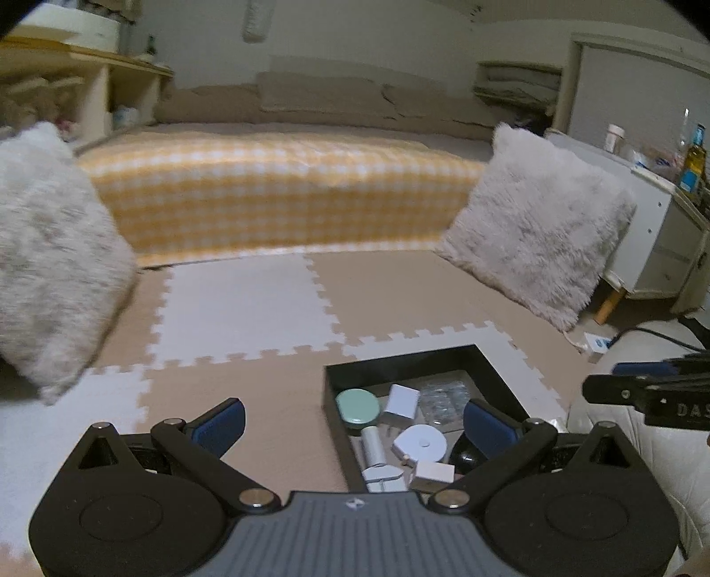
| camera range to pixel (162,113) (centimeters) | 114.3 |
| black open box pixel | (484,361) |
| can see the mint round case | yes |
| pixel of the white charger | (400,403) |
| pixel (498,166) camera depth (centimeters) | 62.5 |
